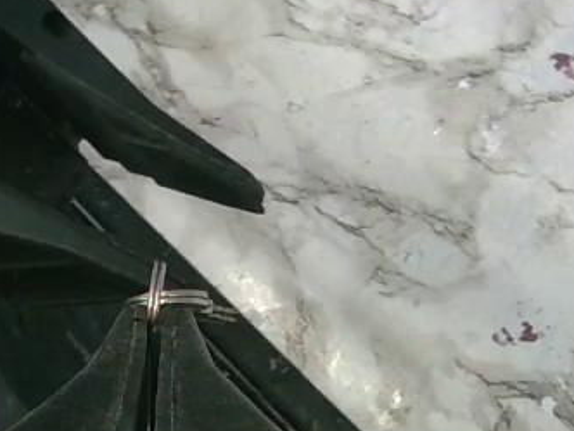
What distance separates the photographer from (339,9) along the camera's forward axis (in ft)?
1.353

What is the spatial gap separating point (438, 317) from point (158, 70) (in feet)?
0.801

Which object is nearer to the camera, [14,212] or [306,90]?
[14,212]

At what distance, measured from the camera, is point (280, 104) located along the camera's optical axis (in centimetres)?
41.7

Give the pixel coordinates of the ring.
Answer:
(154, 293)

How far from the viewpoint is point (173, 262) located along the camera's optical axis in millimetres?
428

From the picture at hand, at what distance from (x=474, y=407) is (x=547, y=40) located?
0.614 feet

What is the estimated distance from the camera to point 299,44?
0.419 meters

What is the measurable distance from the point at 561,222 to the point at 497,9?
118mm

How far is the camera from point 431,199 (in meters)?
0.371

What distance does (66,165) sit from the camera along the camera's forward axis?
24.1cm

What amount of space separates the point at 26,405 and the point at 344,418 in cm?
22.6

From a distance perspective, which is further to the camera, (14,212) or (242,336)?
(242,336)

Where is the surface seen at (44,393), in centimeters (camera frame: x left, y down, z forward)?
(16.6, 12.2, 44.3)

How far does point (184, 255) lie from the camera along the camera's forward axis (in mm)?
424

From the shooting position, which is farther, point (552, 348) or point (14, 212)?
point (552, 348)

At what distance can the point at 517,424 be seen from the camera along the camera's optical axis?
33.6 centimetres

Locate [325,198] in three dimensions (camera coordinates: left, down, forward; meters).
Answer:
(-0.021, -0.010, 0.395)
